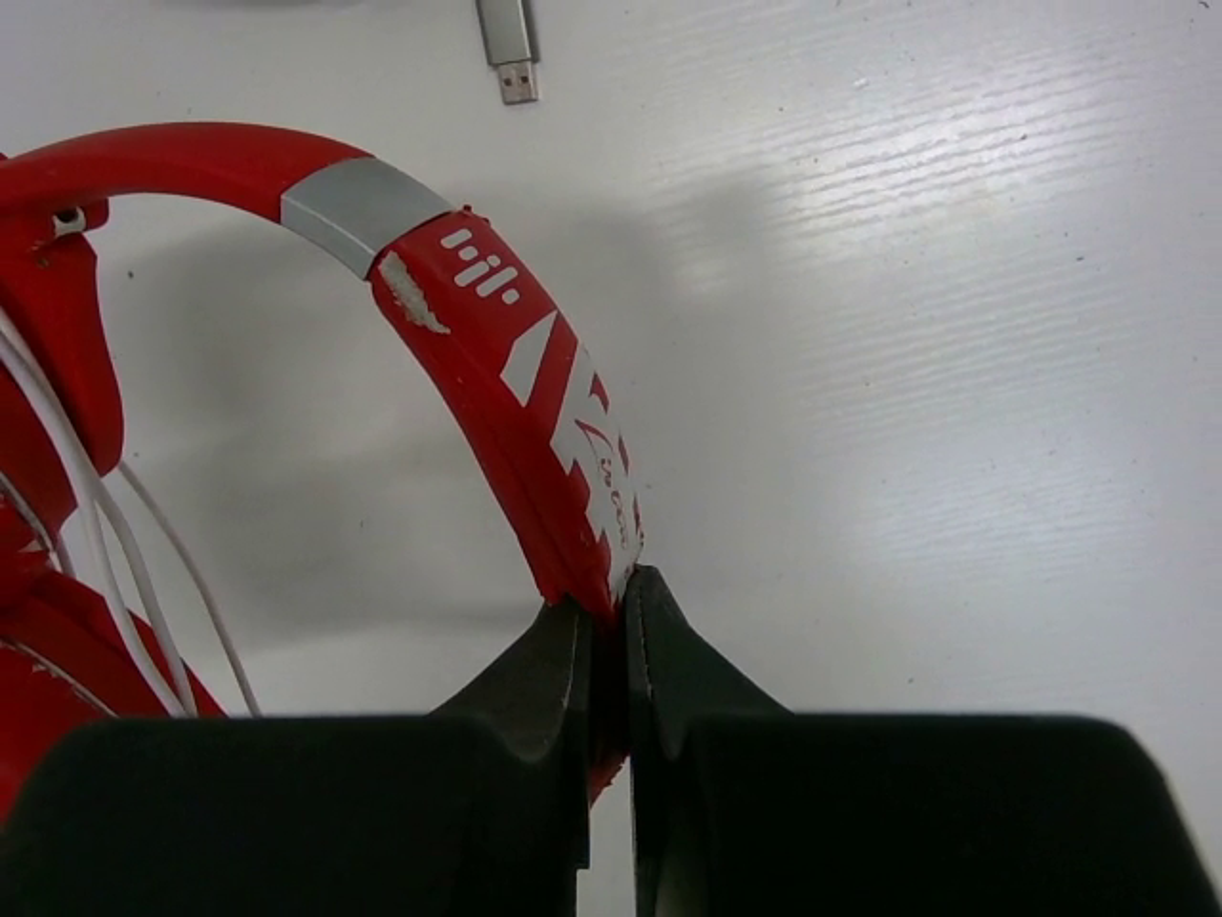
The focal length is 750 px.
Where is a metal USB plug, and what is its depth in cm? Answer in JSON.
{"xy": [510, 37], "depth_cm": 24.2}
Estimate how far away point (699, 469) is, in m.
0.285
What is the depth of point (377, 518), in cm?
31.1
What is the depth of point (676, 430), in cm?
28.2
